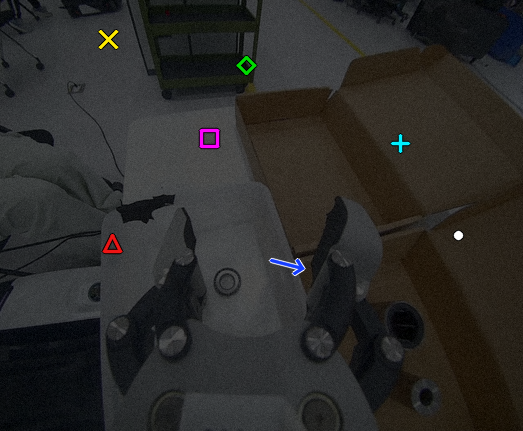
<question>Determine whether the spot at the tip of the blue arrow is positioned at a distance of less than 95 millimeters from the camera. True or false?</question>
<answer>false</answer>
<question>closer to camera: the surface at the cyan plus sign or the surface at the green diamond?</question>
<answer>the surface at the cyan plus sign</answer>
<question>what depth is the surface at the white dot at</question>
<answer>236 millimeters</answer>
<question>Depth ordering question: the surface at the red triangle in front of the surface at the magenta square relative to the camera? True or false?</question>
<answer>true</answer>
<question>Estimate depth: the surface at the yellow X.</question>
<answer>1694 millimeters</answer>
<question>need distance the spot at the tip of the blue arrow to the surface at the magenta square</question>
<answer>316 millimeters</answer>
